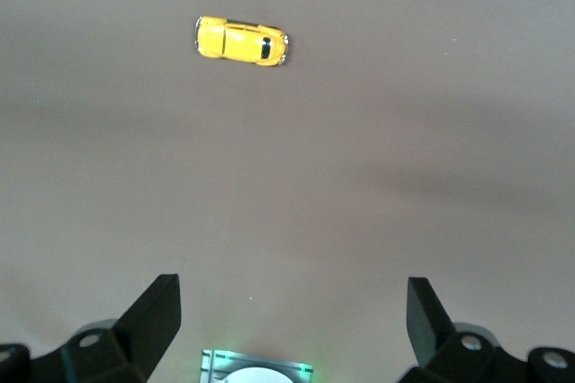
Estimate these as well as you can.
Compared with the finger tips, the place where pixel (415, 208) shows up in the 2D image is higher.
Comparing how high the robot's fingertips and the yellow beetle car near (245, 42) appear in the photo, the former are lower.
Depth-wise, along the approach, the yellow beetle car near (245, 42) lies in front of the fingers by 30.5 cm.
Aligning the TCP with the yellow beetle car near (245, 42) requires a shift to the left.
